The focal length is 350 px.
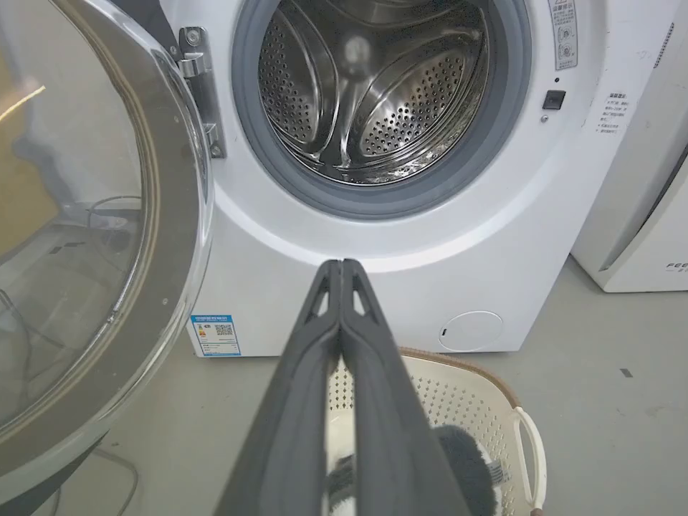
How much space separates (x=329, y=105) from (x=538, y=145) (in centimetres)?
46.2

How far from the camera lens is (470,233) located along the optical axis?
0.507m

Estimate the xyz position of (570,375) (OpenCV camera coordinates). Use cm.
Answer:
(43.0, 22.4, 65.5)

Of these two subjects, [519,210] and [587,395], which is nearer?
[519,210]

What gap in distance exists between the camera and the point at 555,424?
58.0cm

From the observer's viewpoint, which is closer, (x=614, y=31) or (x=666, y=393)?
(x=614, y=31)

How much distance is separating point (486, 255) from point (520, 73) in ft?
0.805

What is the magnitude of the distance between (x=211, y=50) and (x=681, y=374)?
96.2 cm

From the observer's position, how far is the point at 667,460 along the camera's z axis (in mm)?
524

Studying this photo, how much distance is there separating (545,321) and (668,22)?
591mm

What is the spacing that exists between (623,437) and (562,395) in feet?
0.348

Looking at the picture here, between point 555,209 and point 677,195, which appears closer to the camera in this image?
point 555,209

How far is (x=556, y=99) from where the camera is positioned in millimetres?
399

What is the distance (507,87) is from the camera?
1.288 feet

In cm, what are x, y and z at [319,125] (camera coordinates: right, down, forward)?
(-5.6, -29.5, 77.3)

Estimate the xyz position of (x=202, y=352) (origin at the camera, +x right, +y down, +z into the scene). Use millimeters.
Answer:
(-256, 170, 635)

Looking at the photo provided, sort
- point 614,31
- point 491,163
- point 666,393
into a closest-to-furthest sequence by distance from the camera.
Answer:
point 614,31 → point 491,163 → point 666,393

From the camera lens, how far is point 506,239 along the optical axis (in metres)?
0.500

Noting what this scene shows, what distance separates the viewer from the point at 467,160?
44.8cm

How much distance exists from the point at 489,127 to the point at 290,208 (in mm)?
277

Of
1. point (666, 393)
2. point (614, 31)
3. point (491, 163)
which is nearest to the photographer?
point (614, 31)

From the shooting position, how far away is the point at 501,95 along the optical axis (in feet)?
1.321

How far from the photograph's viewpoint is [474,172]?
45.5 centimetres
